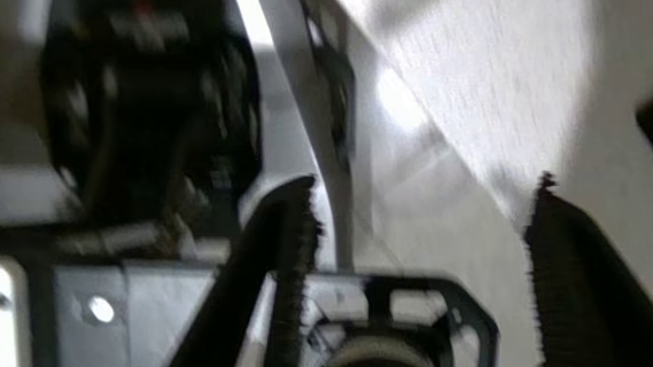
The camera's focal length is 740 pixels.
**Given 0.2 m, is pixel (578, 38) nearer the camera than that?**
No

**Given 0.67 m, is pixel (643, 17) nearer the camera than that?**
Yes

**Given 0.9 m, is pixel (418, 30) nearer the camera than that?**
Yes

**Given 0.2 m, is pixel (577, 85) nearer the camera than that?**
No

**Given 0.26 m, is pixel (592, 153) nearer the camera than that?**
No

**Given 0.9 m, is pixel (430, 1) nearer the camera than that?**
Yes

